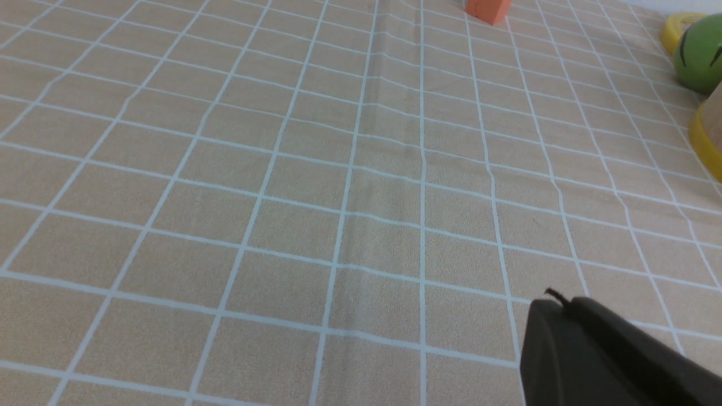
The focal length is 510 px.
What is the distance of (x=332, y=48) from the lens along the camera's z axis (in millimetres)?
430

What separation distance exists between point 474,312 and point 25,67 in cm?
30.8

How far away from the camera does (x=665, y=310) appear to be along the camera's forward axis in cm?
29.7

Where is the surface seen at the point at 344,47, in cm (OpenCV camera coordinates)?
(-1.7, -14.0, 43.7)

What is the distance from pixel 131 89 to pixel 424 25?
0.977 feet

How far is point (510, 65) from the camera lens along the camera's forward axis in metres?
0.490

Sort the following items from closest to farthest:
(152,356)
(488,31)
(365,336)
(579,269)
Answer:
(152,356), (365,336), (579,269), (488,31)

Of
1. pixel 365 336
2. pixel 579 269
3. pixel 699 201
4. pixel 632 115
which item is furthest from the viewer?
pixel 632 115

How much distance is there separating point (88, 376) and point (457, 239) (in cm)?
19.6

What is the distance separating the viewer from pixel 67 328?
20.7cm

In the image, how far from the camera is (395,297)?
257 mm

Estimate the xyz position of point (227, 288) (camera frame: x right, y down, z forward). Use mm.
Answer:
(-64, 37, 238)

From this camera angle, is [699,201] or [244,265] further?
[699,201]

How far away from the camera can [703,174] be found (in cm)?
42.4

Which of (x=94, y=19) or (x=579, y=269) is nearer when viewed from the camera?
(x=579, y=269)

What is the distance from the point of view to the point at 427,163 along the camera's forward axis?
34.5 cm

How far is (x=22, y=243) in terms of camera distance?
229 mm

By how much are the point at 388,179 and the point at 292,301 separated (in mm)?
115

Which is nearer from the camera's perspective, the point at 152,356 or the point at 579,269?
the point at 152,356

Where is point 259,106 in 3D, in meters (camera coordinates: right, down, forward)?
(-0.071, -0.071, 0.347)

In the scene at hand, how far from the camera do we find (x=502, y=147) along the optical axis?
382mm

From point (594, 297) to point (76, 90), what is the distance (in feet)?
1.088
